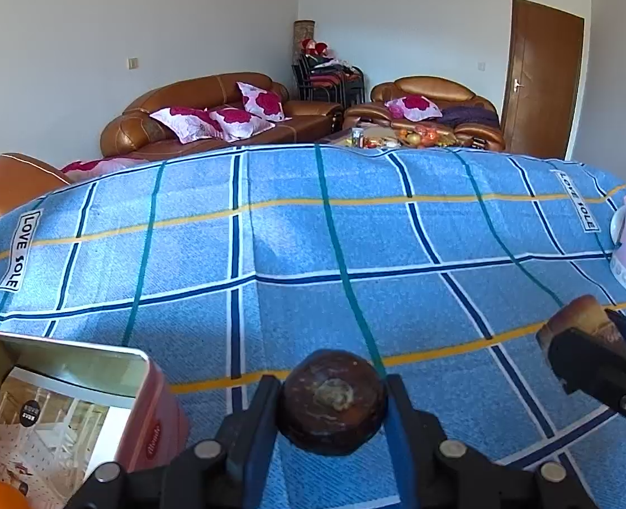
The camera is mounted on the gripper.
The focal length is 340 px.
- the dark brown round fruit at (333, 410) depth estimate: 3.7 inches
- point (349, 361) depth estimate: 4.3 inches
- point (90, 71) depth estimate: 68.2 inches
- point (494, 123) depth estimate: 114.1 inches
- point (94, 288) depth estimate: 9.3 inches
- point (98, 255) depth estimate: 10.0 inches
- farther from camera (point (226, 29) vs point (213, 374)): point (226, 29)
